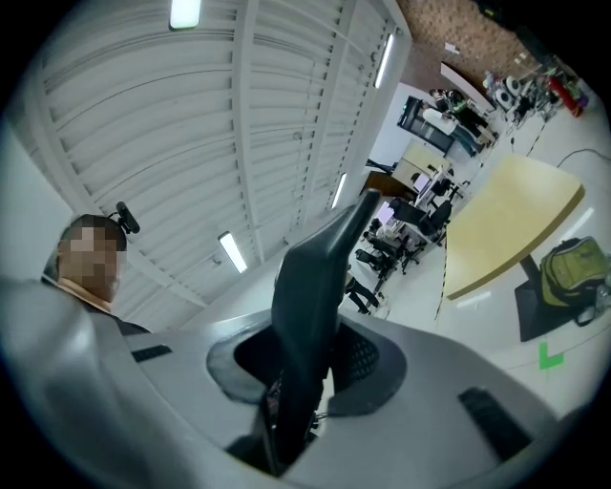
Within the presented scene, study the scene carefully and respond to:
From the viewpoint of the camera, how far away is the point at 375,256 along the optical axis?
11.881 feet

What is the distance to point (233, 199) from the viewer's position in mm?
1990

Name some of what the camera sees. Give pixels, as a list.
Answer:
- table [506,224]

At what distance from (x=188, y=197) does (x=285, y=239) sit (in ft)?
9.254

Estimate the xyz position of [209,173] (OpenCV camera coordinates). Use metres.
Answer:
(-1.173, -0.802, 1.461)

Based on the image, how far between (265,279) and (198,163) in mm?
2791

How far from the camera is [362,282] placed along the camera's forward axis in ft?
11.878

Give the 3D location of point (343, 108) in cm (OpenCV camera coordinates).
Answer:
(73.6, -265.2, 226.9)

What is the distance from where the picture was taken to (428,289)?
5.155 ft

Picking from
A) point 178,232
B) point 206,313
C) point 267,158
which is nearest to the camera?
point 178,232

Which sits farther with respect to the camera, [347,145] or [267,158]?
[347,145]

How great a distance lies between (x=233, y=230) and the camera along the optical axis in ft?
7.882

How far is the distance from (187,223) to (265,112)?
177.4 centimetres

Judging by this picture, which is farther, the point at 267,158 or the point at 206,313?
the point at 206,313

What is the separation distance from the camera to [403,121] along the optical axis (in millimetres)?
5421

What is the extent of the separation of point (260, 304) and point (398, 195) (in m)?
7.636

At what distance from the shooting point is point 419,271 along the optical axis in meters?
2.141

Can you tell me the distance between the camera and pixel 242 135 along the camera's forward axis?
4.197 ft
